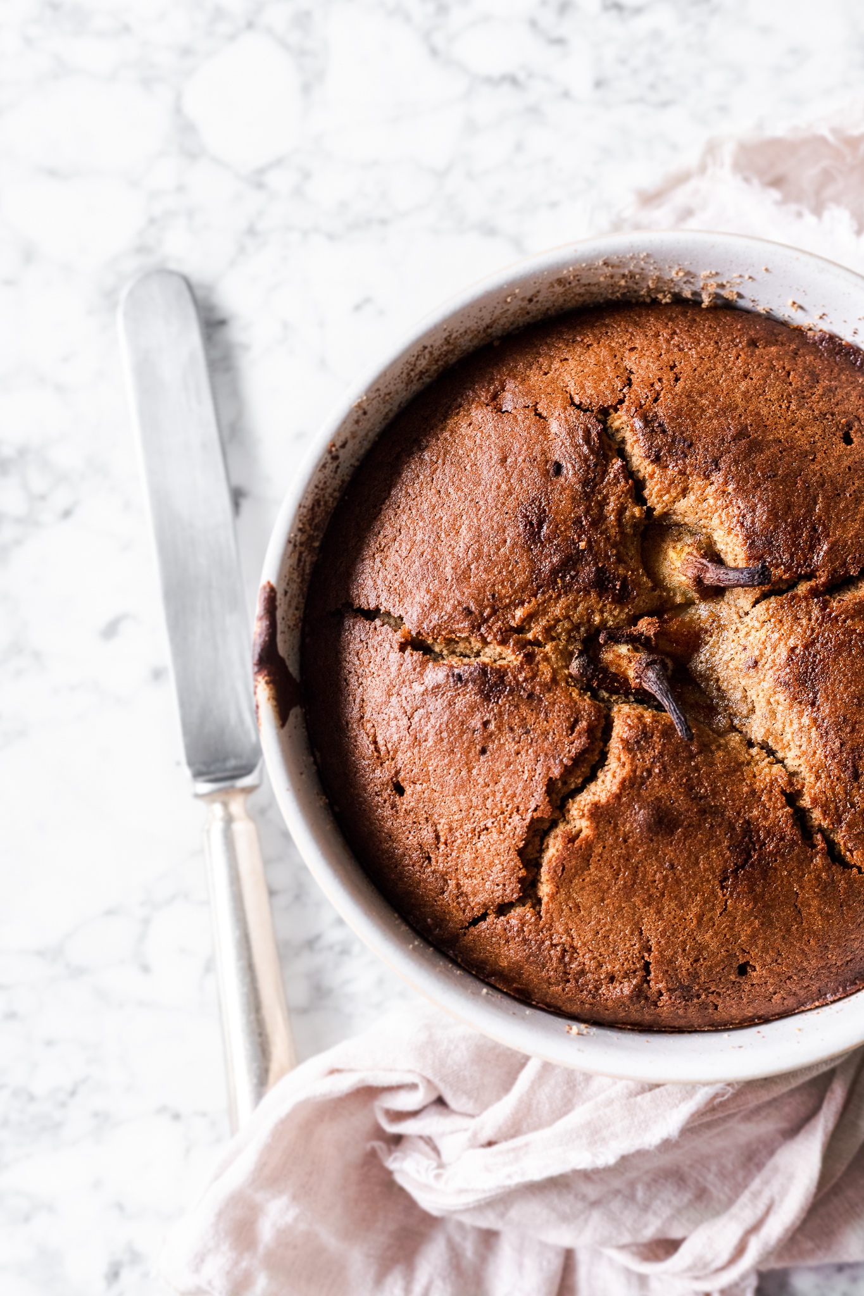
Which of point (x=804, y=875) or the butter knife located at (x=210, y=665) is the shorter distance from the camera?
Point (x=804, y=875)
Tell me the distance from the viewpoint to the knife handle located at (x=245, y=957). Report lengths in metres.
0.416 m
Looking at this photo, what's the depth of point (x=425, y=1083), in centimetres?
41.0 cm
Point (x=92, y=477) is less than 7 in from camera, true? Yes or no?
No
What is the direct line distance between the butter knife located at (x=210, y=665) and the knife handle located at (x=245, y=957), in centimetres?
8.1 cm
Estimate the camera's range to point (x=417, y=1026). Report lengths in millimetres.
413 mm
